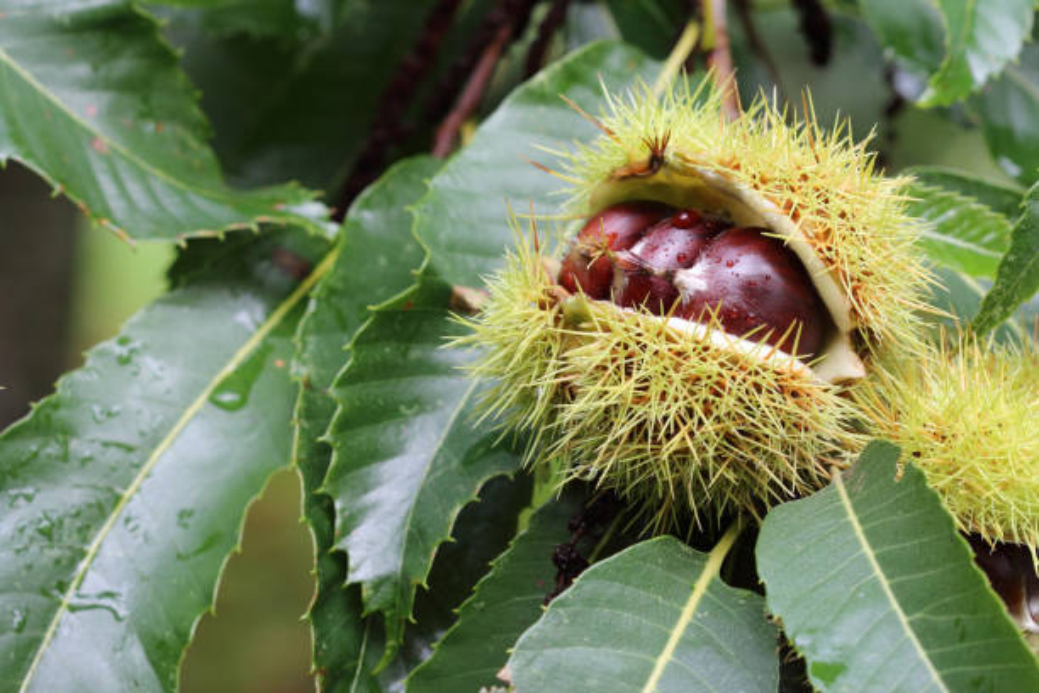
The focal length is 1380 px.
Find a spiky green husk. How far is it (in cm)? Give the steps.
Location: (654, 401)
Edges: (467, 323), (844, 462)
Size in pixels = sqrt((844 - 467)^2 + (462 - 323)^2) = 402 px
True size ≈ 6.9 cm
Distance = focal length * true size / size in pixels = 1380 * 6.9 / 402 = 23.7 cm
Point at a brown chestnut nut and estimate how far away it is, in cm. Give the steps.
Location: (754, 291)
Edges: (696, 260), (825, 326)
Size in pixels = sqrt((825 - 696)^2 + (326 - 260)^2) = 145 px
True size ≈ 2.5 cm
Distance = focal length * true size / size in pixels = 1380 * 2.5 / 145 = 23.8 cm
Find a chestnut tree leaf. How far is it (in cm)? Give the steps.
Location: (406, 449)
Edges: (389, 653), (423, 272)
Size in pixels = sqrt((423 - 389)^2 + (653 - 272)^2) = 383 px
True size ≈ 7.6 cm
Distance = focal length * true size / size in pixels = 1380 * 7.6 / 383 = 27.4 cm
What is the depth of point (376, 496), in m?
0.267
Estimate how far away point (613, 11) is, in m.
0.398
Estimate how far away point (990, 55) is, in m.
0.301
